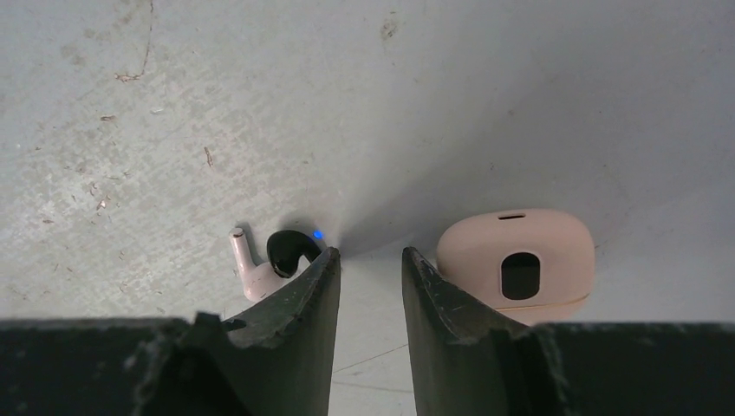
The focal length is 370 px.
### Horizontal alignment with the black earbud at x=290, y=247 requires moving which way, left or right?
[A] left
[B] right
A

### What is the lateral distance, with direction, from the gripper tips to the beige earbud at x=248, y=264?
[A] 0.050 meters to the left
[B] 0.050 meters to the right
A

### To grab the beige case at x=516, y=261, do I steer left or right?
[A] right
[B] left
A

